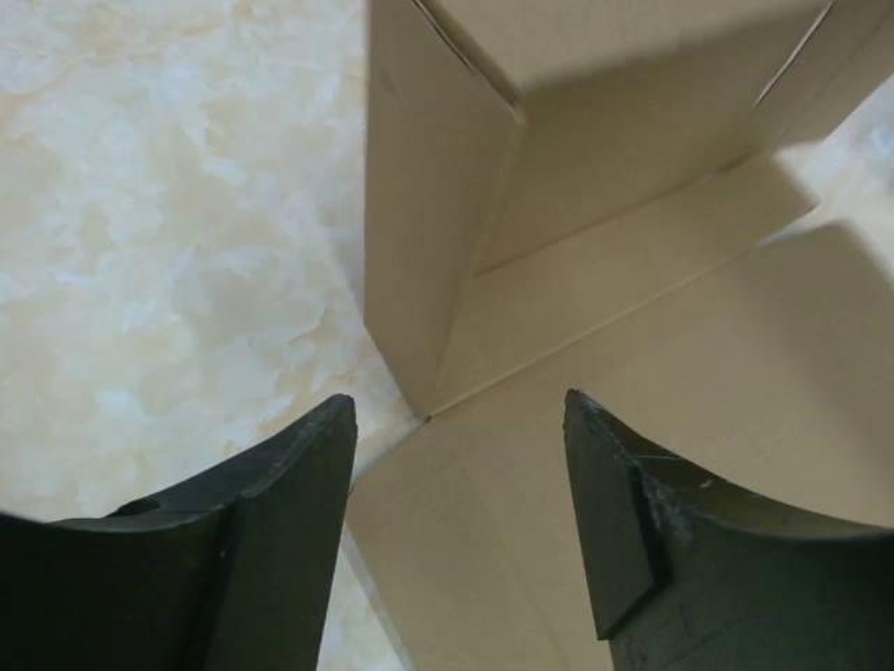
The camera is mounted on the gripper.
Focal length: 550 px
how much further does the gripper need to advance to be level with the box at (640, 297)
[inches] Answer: 5.8 in.
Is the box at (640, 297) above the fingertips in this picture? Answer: Yes.
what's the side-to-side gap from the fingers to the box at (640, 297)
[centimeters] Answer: Right: 10.9 cm.
